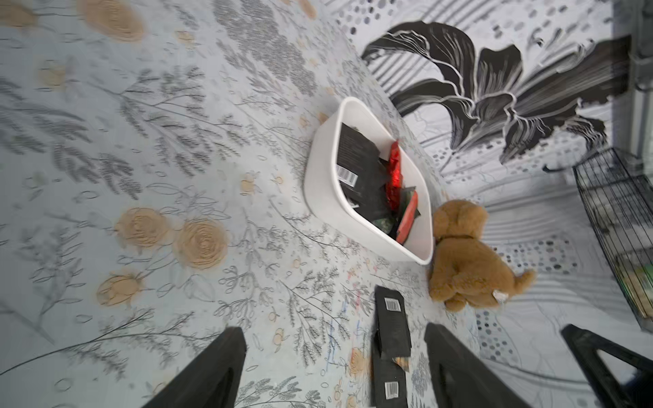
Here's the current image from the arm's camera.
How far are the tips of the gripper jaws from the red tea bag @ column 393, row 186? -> 26.9cm
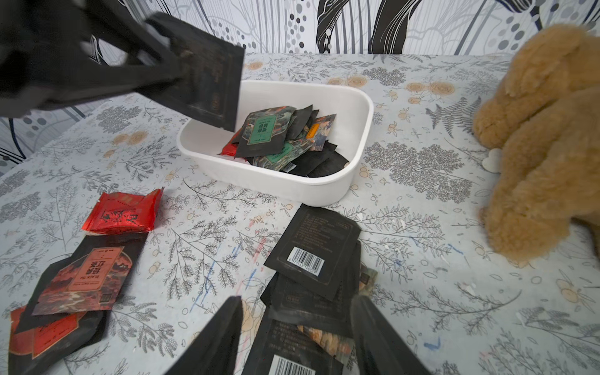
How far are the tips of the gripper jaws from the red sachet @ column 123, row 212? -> 28.0cm
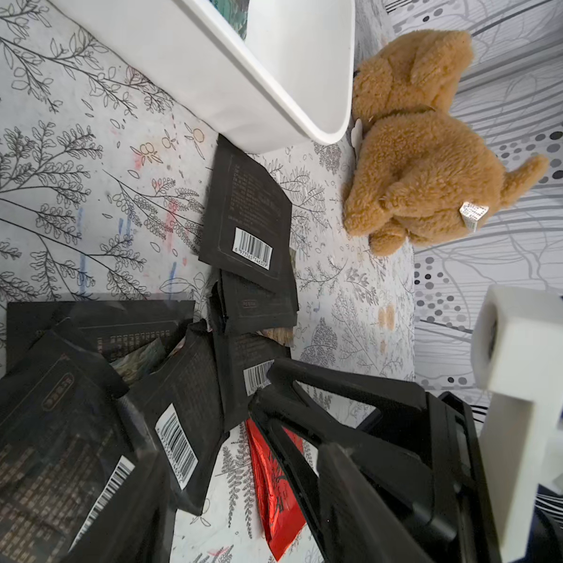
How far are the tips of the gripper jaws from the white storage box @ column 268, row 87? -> 15.0cm
